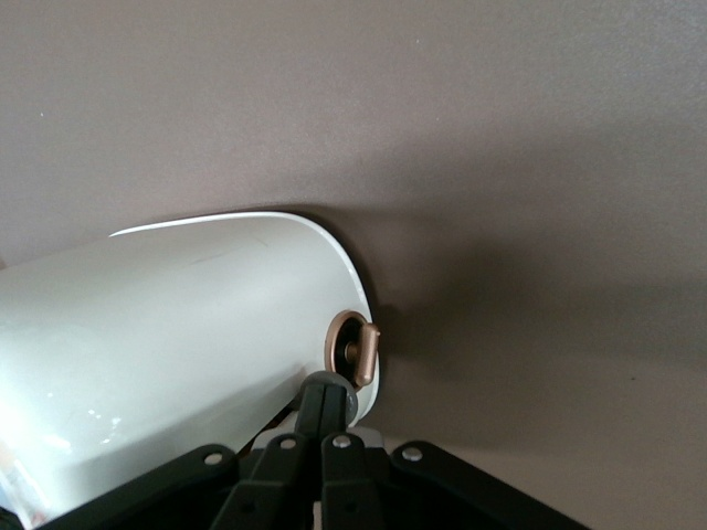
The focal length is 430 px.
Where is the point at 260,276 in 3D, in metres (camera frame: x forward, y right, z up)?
(0.173, -0.040, -0.004)

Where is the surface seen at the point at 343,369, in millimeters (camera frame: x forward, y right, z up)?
(193, -7, -47)

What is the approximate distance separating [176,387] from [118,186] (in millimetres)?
230

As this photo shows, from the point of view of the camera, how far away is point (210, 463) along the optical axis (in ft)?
0.344

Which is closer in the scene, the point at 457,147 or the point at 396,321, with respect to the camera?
the point at 457,147

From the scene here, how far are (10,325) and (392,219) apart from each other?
156 mm

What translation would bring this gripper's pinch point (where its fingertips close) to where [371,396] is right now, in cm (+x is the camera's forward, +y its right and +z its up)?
(7.4, 1.7, -1.7)

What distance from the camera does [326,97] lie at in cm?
21.0

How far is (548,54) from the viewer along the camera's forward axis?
0.163m

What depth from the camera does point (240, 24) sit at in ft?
0.720

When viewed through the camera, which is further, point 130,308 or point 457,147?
point 457,147

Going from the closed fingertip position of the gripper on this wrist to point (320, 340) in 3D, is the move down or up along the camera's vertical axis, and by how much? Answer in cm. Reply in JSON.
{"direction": "up", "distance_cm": 2.1}

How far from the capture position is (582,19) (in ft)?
0.508

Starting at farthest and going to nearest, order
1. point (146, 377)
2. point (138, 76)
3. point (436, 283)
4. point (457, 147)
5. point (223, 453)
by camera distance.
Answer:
point (138, 76), point (436, 283), point (457, 147), point (146, 377), point (223, 453)

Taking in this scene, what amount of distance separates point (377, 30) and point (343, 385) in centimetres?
15.4

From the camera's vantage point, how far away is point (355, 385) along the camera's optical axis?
19.8 centimetres

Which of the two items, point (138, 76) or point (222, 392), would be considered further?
point (138, 76)

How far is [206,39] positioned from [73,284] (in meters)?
0.158

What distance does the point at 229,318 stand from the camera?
0.504 feet

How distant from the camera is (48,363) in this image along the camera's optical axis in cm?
11.9

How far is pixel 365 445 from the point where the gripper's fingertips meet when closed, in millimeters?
40

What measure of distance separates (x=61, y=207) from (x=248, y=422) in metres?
0.306

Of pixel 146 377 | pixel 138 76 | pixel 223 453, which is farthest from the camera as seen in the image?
pixel 138 76

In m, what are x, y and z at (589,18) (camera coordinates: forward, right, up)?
(0.154, 0.084, 0.091)

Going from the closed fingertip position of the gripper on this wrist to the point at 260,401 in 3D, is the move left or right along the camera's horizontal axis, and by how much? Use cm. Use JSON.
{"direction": "left", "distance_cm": 2.5}

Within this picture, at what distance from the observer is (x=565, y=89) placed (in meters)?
0.164

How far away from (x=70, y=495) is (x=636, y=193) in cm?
21.2
